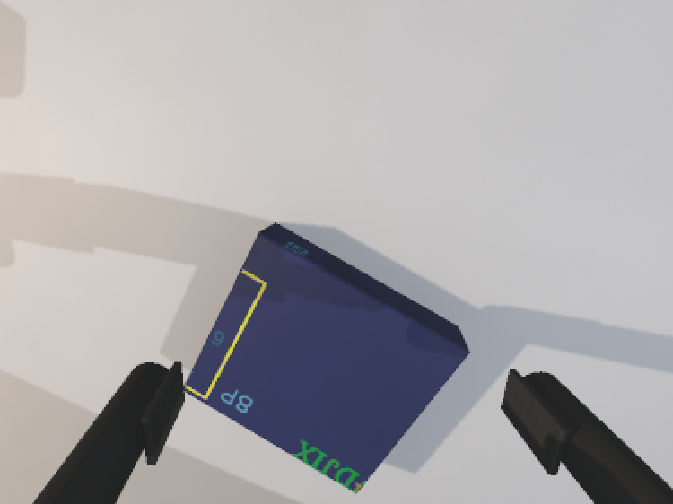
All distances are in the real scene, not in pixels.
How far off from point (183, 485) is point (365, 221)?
6.47 inches

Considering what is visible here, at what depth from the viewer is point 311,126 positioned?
0.141m

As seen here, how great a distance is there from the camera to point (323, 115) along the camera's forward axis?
0.460ft

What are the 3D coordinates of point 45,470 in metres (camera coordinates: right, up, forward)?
(-0.165, -0.124, 0.197)

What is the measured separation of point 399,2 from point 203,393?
154mm

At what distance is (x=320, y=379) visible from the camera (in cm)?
13.8

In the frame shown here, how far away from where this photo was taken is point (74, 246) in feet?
0.536

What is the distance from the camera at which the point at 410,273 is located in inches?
5.88

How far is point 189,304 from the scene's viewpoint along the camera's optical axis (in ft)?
0.535

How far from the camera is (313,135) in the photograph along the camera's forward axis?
5.59 inches

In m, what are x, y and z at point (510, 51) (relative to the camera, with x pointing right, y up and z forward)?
(0.053, 0.062, 0.130)

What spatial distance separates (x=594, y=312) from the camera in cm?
14.5
